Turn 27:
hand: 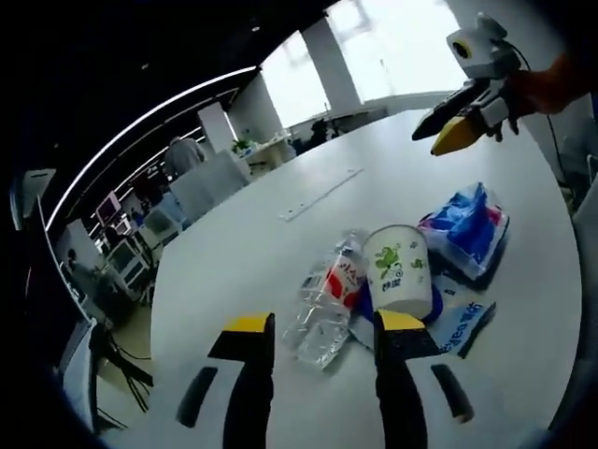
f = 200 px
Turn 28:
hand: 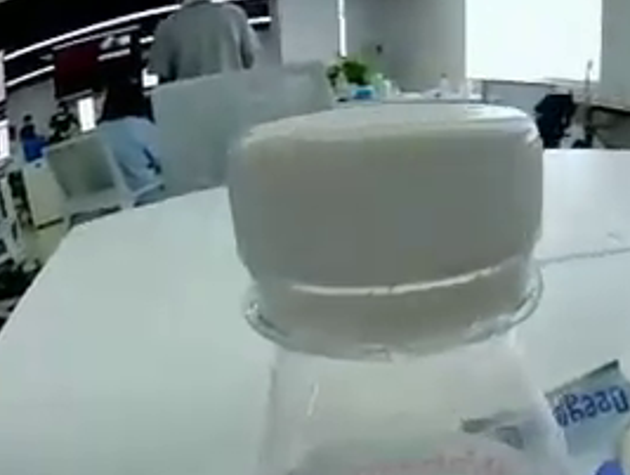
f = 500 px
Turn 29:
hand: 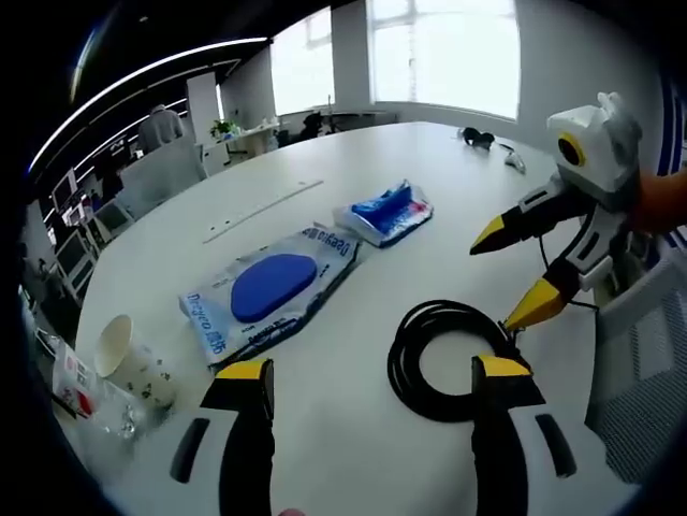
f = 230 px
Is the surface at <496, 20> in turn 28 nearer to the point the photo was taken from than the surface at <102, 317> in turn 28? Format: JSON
{"value": false}
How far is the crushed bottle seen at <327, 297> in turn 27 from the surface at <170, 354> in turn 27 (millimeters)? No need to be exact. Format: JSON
{"value_mm": 323}
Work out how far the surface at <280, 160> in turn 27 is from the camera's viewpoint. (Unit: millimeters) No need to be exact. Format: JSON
{"value_mm": 3741}
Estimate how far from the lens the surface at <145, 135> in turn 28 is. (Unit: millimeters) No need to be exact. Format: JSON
{"value_mm": 2314}
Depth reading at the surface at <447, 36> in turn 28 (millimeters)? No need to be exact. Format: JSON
{"value_mm": 4496}
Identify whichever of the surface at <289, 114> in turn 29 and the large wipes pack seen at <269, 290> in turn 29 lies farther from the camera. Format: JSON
{"value": "surface at <289, 114> in turn 29"}
